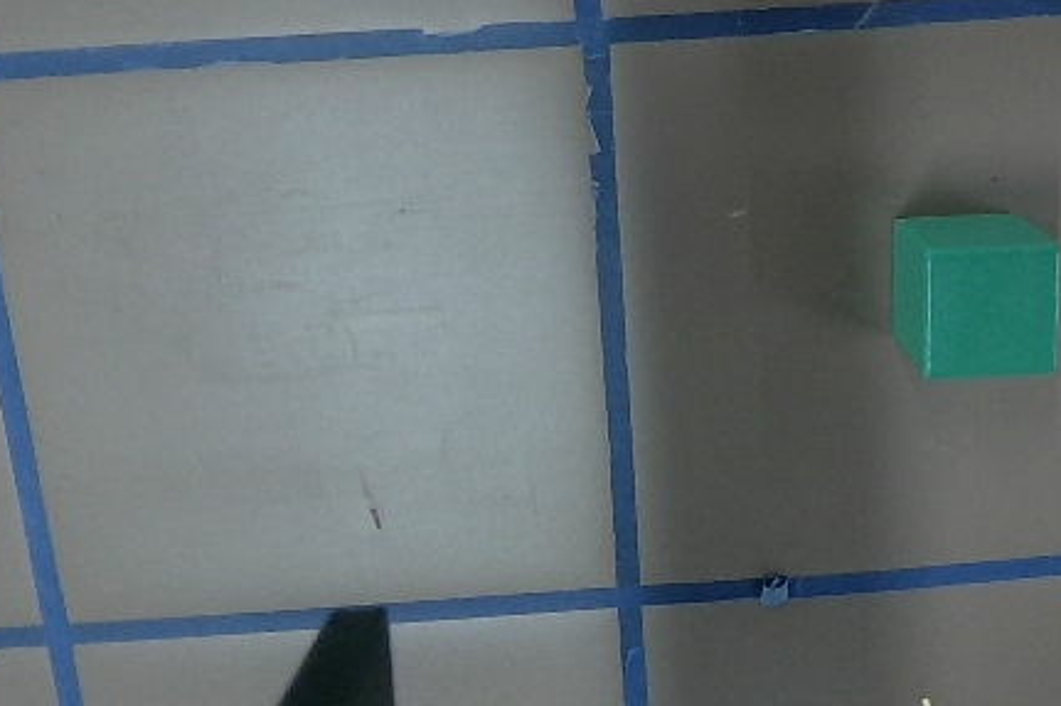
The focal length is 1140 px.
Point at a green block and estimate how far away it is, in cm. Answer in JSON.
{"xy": [976, 276], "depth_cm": 40.7}
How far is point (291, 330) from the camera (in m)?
0.45
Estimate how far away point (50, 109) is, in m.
0.43
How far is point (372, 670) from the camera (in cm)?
13.6
